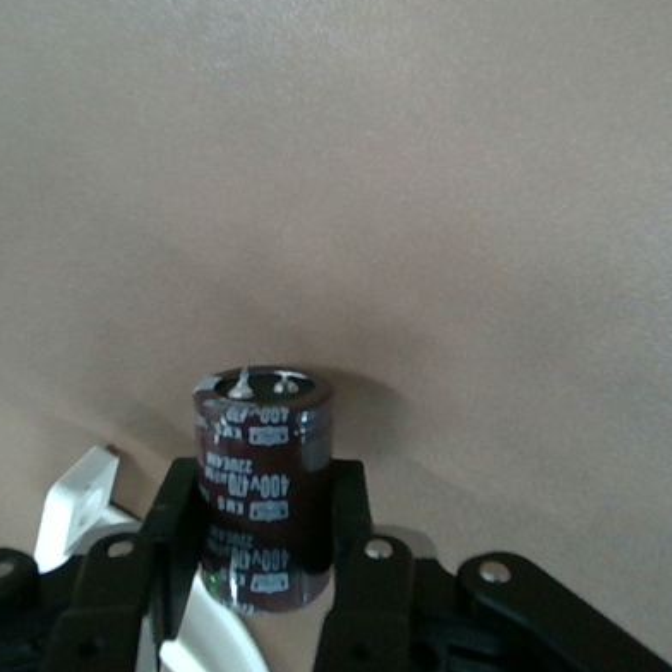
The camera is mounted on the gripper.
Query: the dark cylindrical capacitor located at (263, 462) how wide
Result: Probably around 2.9 centimeters.
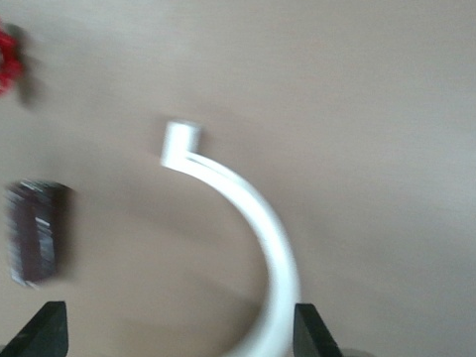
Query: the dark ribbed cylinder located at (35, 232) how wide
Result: Probably around 3.6 centimeters.
